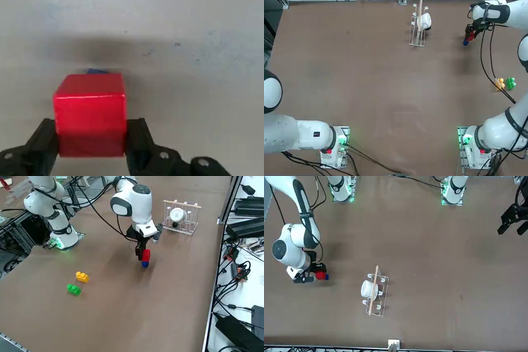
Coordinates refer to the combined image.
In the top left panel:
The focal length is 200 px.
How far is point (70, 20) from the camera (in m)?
0.224
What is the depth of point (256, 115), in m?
0.249
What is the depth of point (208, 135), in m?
0.253
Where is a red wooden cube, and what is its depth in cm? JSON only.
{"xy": [89, 112], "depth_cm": 12.0}
